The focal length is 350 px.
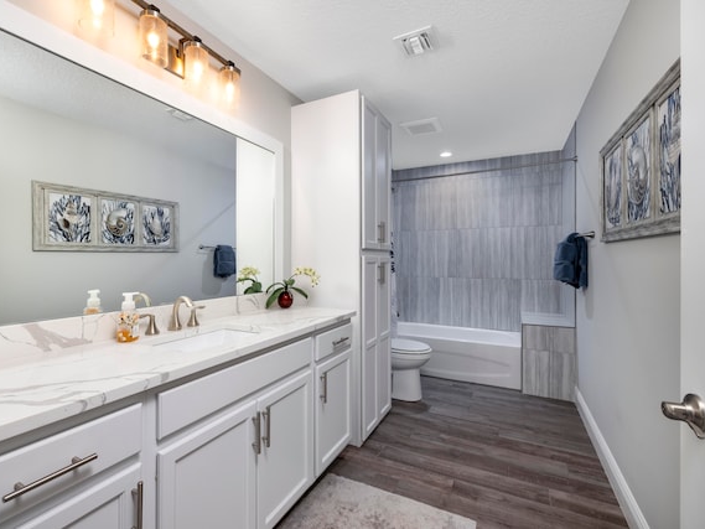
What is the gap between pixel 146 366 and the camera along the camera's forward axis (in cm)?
98

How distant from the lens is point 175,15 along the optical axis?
1547mm

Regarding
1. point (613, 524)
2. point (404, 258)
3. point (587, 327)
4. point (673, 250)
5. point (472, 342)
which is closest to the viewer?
point (673, 250)

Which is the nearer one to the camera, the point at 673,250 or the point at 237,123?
the point at 673,250

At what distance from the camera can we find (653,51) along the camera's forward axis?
1.35 meters

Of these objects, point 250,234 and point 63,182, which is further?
point 250,234

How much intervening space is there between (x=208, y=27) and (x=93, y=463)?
1.86 metres

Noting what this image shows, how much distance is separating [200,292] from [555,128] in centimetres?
310

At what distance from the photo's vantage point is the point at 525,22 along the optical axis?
1.69 meters

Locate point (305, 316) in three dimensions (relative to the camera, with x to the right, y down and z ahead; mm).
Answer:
(-258, 281, 1866)

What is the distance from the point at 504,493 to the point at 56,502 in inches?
74.0

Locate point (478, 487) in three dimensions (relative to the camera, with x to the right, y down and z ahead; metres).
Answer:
(0.65, 1.16, 1.83)

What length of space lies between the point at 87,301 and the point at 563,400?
342cm

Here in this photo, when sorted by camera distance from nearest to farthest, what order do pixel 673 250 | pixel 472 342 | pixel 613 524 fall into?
pixel 673 250 < pixel 613 524 < pixel 472 342

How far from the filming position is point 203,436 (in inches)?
42.0

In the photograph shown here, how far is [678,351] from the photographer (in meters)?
1.16

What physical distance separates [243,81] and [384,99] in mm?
978

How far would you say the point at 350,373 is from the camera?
2047 millimetres

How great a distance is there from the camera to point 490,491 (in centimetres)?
180

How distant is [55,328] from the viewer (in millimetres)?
1158

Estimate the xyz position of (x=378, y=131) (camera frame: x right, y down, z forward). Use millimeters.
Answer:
(172, -903, 2377)

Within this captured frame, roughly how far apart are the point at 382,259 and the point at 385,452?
1224 mm

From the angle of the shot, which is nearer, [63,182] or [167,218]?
[63,182]
